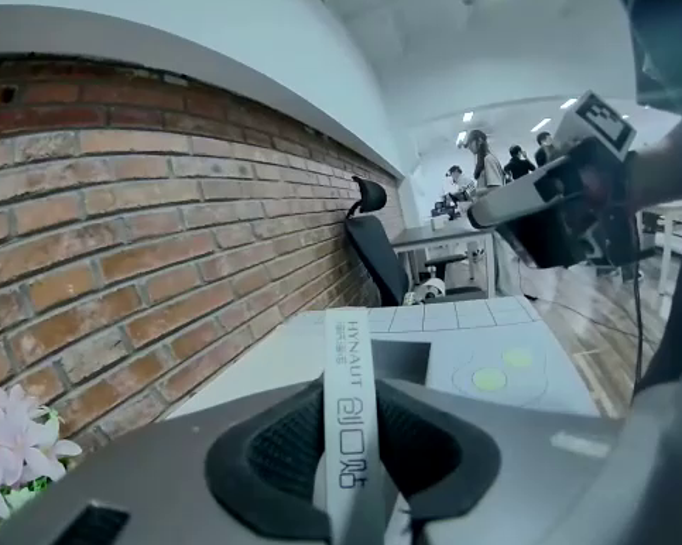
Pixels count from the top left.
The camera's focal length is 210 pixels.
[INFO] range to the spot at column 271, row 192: 0.63 meters.
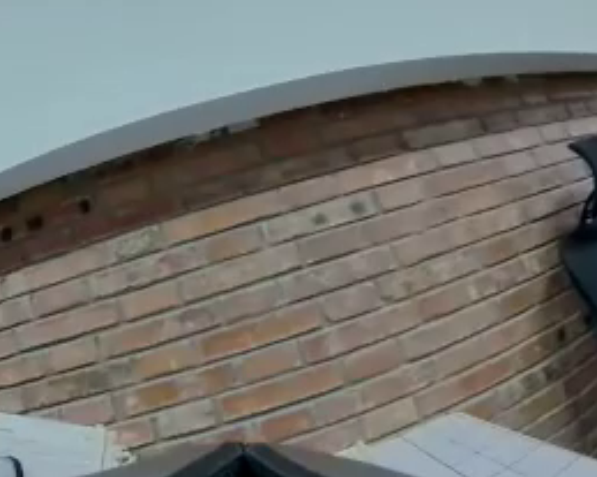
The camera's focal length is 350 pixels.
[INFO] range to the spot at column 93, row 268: 0.61 meters.
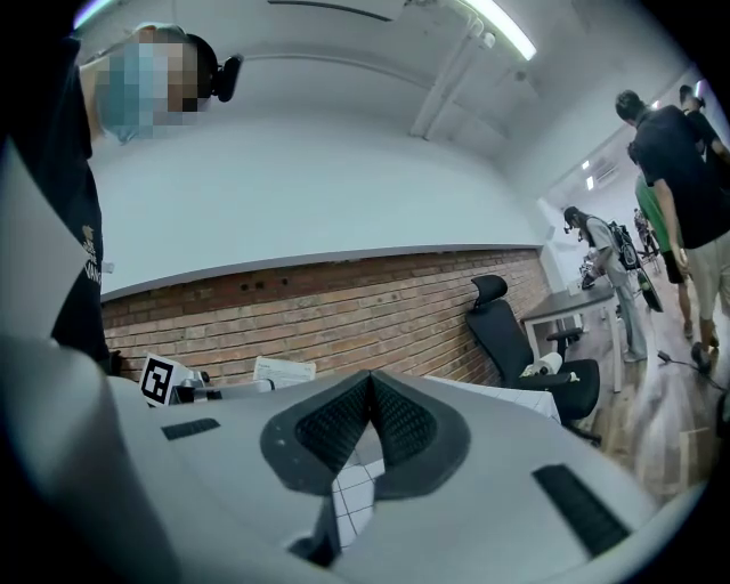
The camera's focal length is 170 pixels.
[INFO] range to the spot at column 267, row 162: 0.80 meters.
